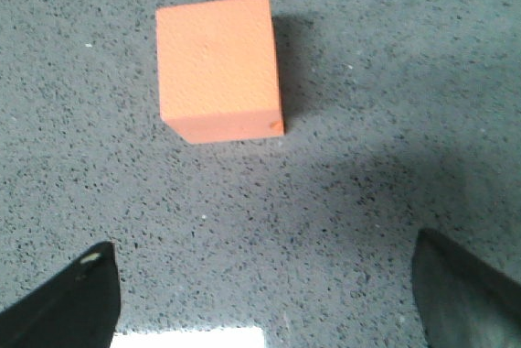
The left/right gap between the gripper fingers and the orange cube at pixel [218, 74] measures 2.3 cm left.
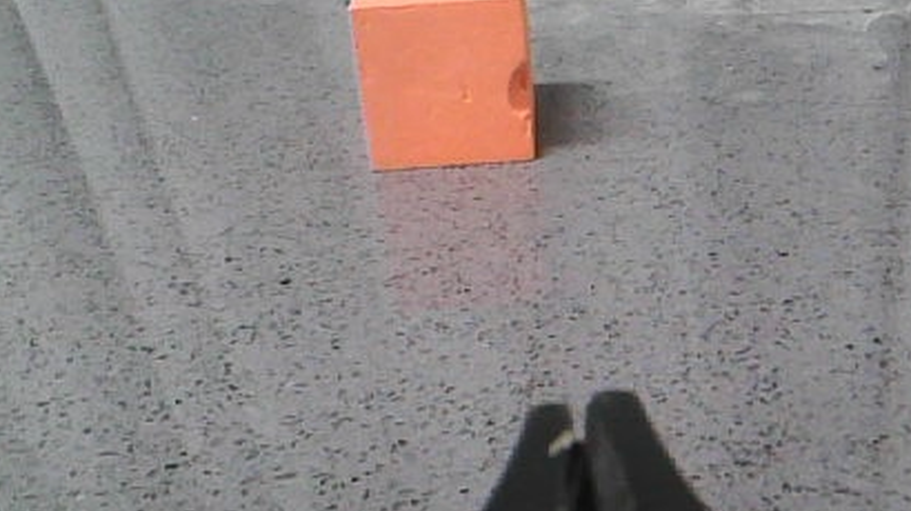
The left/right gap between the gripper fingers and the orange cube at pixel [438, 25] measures 4.9 cm left.
